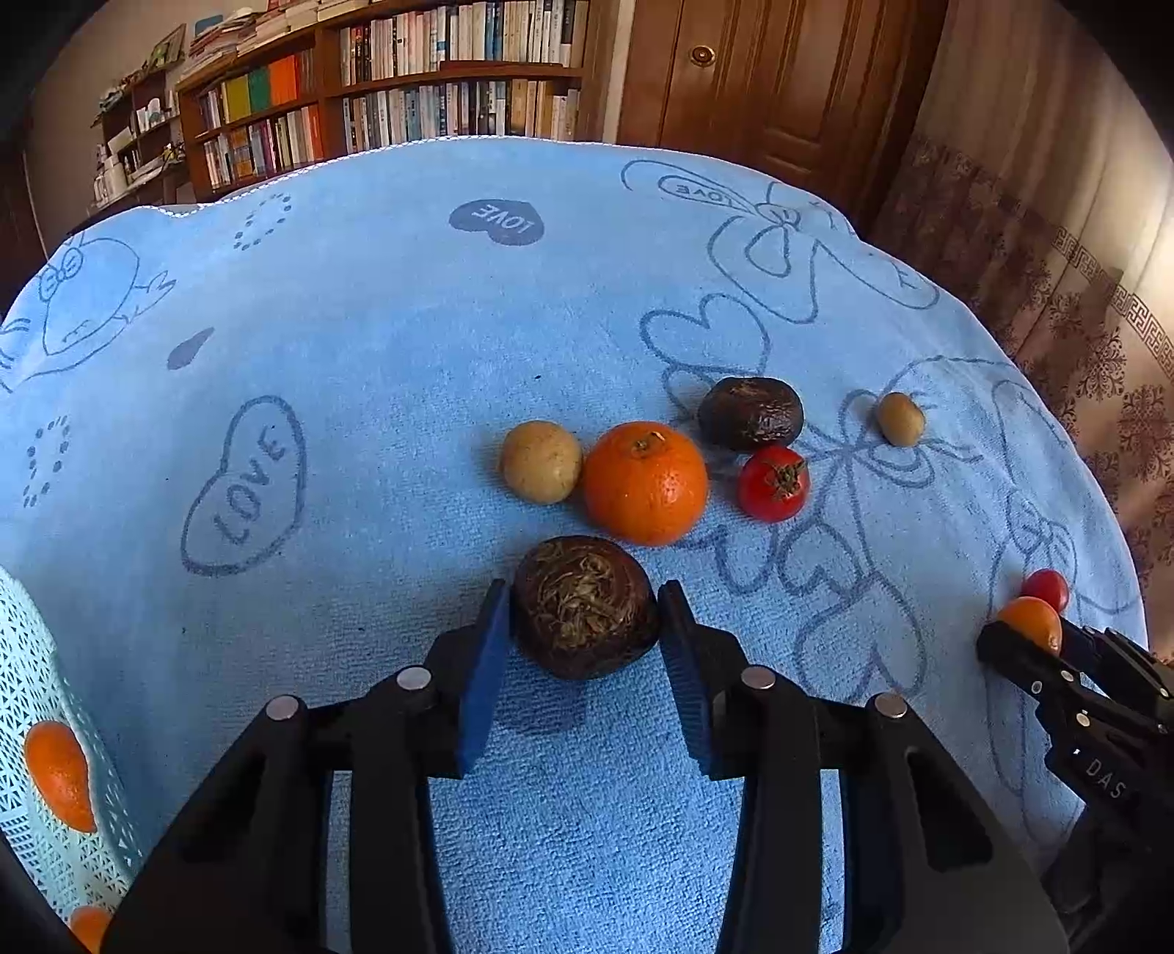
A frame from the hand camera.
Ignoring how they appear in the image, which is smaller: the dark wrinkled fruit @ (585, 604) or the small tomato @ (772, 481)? The small tomato
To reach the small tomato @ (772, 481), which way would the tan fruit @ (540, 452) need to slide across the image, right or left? Right
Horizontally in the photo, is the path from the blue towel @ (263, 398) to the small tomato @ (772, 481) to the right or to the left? Right
